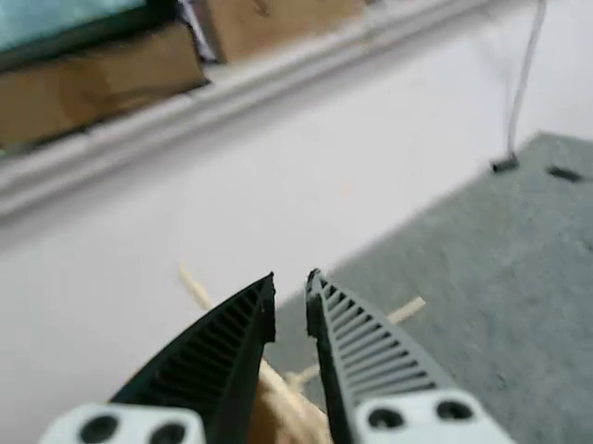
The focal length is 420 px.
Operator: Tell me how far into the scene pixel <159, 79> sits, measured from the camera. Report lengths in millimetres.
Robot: In this image, the depth of pixel <159, 79> is roughly 348 millimetres.
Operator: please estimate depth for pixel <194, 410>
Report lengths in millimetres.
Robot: Looking through the camera, pixel <194, 410> is about 80 millimetres away.
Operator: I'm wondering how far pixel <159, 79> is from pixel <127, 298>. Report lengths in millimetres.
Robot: Pixel <159, 79> lies at a distance from pixel <127, 298> of about 209 millimetres.
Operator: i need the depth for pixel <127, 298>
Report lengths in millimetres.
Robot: The z-distance from the camera to pixel <127, 298> is 409 millimetres.
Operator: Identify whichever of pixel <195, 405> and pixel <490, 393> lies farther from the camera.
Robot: For pixel <195, 405> versus pixel <490, 393>, the deeper object is pixel <490, 393>.
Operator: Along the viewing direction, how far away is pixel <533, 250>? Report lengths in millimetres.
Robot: The scene depth at pixel <533, 250> is 465 millimetres.
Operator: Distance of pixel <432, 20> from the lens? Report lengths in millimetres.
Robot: The distance from the camera to pixel <432, 20> comes out to 493 millimetres.
